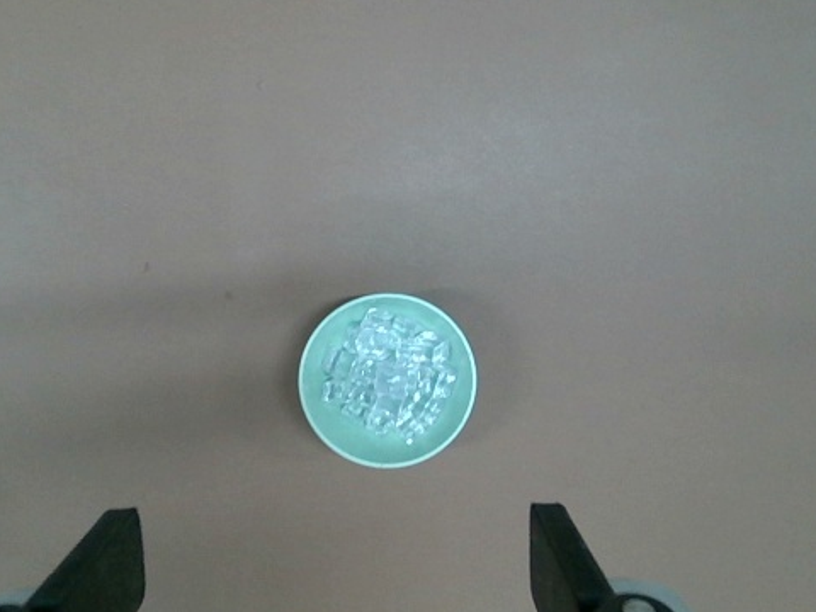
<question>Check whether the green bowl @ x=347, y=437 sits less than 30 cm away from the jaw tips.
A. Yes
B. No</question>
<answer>B. No</answer>
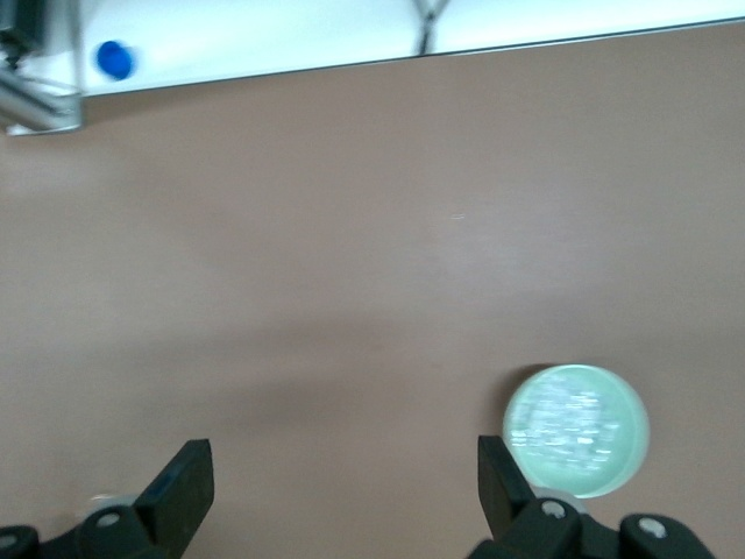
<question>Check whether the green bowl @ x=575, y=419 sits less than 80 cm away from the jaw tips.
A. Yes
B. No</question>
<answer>A. Yes</answer>
